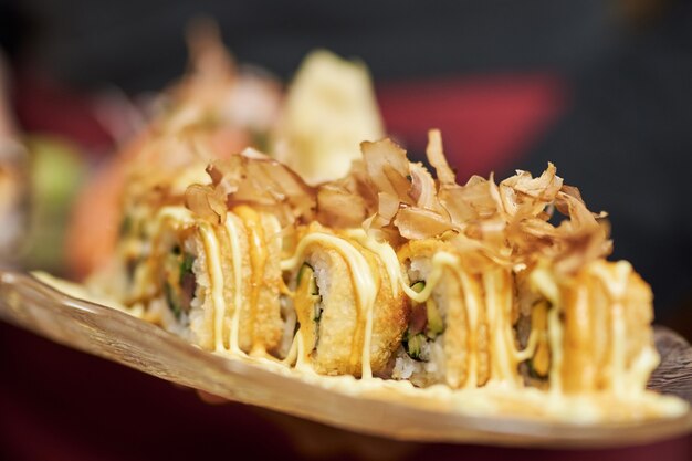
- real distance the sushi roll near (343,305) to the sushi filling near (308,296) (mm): 14
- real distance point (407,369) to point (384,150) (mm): 62
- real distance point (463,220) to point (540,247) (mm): 23
